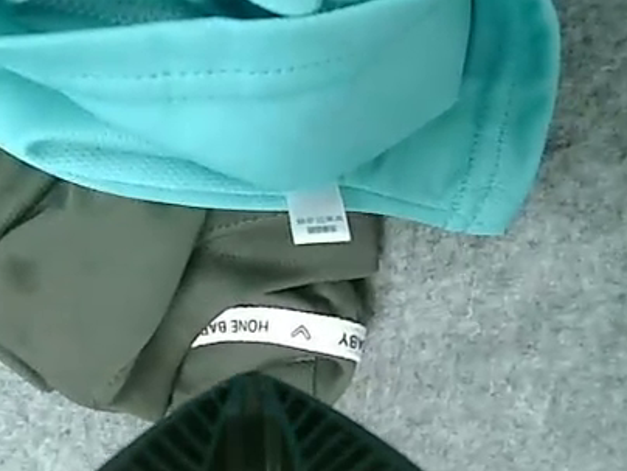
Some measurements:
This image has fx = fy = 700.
Prompt: Please verify whether the lens is less than 30 centimetres from the point at (x=522, y=352).
Response: yes

Prompt: Checking: how far is the point at (x=500, y=310) from my camera right now? [centimetres]
Response: 20.2 centimetres

Prompt: Which of the point at (x=211, y=143) and the point at (x=424, y=439) is the camera farther from?
Response: the point at (x=424, y=439)

Prompt: How far does the camera sit from the point at (x=449, y=17)? [centimetres]
Response: 16.7 centimetres

Prompt: what depth is the point at (x=401, y=162) at
[centimetres]
Response: 17.8 centimetres

Prompt: Please report the distance between the lens and the point at (x=154, y=380). [centimetres]
Response: 19.0 centimetres

